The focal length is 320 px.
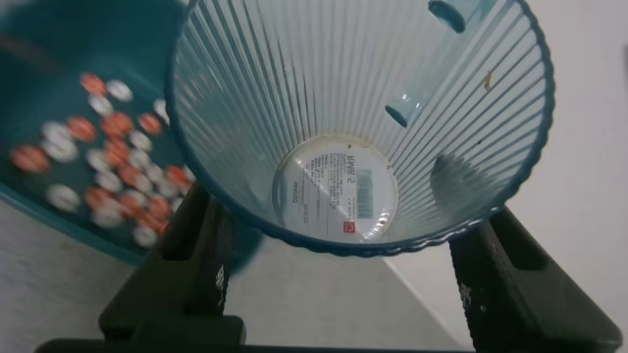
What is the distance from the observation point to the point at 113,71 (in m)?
0.275

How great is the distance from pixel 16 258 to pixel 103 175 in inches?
3.02

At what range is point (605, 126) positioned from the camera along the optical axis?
0.382 metres

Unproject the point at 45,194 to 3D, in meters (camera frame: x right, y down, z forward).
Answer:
(-0.180, 0.010, 0.213)

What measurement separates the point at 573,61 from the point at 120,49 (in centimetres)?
46.4

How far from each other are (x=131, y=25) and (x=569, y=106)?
47.5cm

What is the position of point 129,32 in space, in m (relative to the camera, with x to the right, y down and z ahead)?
(-0.154, -0.124, 0.266)

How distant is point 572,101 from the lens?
375 mm

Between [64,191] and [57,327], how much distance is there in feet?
0.290

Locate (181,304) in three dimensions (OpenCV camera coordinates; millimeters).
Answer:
(-28, 26, 67)

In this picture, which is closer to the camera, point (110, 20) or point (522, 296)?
point (522, 296)

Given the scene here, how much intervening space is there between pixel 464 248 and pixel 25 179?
0.261 meters

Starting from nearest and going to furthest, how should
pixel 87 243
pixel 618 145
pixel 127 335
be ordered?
pixel 127 335 → pixel 87 243 → pixel 618 145

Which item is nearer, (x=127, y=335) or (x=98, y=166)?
(x=127, y=335)

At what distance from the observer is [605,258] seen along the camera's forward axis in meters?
0.488

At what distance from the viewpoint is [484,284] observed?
0.085 metres

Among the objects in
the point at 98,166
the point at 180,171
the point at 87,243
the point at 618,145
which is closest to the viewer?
the point at 87,243

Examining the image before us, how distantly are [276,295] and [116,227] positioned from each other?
181 mm

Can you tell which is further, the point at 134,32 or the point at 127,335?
the point at 134,32

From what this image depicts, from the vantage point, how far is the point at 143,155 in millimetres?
276

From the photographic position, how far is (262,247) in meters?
0.358

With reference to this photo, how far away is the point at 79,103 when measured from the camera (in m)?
0.248

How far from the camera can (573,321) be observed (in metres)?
0.066
